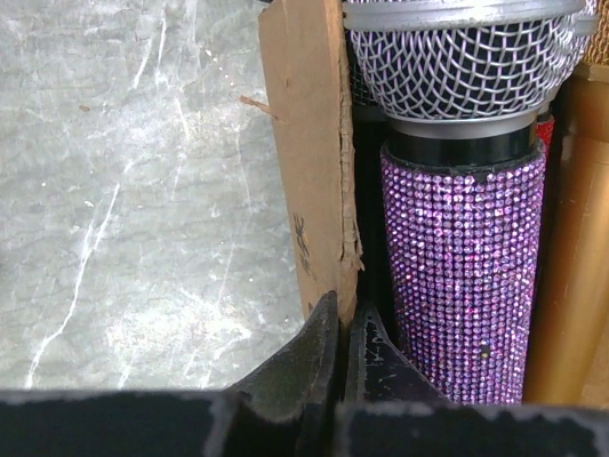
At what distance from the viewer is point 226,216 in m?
0.27

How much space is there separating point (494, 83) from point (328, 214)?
0.05 meters

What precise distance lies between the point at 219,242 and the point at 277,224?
0.03 meters

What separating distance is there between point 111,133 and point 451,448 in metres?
0.26

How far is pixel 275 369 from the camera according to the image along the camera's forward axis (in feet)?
0.29

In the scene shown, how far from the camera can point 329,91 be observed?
0.12 meters

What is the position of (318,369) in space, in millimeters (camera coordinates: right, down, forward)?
(3, 25, 88)

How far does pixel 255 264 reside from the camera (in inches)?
10.88

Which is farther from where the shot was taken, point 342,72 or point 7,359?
point 7,359

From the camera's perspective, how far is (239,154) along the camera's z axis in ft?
0.87

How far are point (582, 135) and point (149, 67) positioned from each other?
0.660ft

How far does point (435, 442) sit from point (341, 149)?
0.290ft

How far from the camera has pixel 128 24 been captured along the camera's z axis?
0.25 metres

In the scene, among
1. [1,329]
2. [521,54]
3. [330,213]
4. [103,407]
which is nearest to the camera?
[103,407]

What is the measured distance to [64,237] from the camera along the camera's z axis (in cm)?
26.8

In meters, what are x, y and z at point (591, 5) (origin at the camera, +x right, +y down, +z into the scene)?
(0.061, -0.048, 0.099)

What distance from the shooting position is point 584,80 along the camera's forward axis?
0.15 meters

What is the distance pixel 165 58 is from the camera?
0.26 metres

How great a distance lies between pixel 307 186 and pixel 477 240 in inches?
1.99

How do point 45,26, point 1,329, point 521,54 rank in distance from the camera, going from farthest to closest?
point 1,329, point 45,26, point 521,54

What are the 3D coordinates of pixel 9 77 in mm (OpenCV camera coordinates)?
(-137, -71, 254)

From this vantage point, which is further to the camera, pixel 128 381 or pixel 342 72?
pixel 128 381

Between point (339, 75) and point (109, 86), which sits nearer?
point (339, 75)
